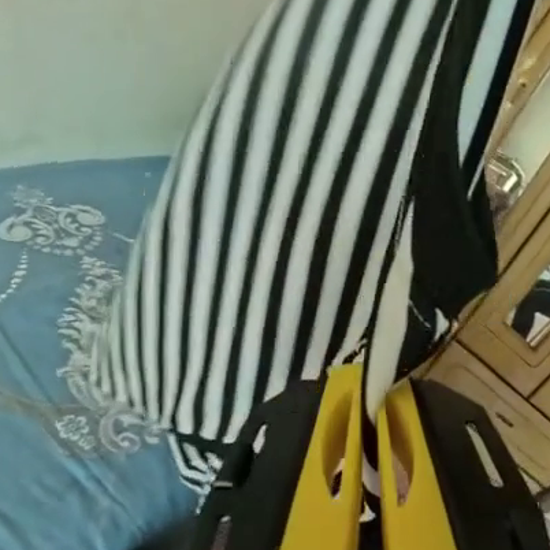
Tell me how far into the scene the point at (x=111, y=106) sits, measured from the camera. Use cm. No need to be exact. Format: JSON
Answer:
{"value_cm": 100}
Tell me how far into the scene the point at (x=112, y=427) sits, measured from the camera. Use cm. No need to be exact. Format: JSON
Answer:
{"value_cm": 40}
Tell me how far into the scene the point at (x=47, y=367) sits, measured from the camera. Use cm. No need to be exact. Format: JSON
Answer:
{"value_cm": 45}
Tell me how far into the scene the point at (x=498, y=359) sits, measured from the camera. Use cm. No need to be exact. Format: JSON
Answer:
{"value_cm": 113}
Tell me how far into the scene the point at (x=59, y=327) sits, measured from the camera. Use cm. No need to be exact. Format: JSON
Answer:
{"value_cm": 51}
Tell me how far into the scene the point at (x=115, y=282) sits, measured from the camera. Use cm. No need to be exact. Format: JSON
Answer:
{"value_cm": 63}
